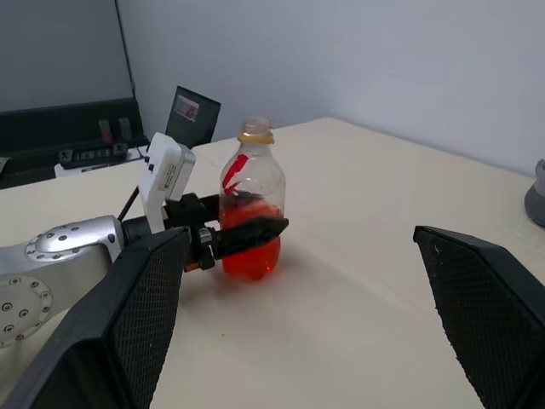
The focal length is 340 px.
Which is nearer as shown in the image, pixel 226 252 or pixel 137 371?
pixel 137 371

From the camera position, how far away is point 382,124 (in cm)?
74.9

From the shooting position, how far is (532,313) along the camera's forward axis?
5.9 centimetres

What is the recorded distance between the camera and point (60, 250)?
236 millimetres

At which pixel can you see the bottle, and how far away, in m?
(251, 213), 0.298 m

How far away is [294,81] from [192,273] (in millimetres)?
733

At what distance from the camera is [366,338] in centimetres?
27.2

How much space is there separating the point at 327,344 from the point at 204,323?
0.344 ft

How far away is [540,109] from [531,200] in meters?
0.182

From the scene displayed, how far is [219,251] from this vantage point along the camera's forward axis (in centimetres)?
29.1

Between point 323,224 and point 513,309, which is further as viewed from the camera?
point 323,224

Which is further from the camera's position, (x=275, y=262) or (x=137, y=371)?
(x=275, y=262)

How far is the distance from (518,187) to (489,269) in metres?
0.553

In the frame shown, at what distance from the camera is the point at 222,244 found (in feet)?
0.950

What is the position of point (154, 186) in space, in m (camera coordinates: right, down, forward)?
(-0.080, -0.014, 0.236)

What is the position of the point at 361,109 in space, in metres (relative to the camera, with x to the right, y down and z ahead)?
(0.221, -0.225, 0.781)

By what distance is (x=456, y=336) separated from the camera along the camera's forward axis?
3.18 inches

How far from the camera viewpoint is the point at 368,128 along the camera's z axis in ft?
2.569
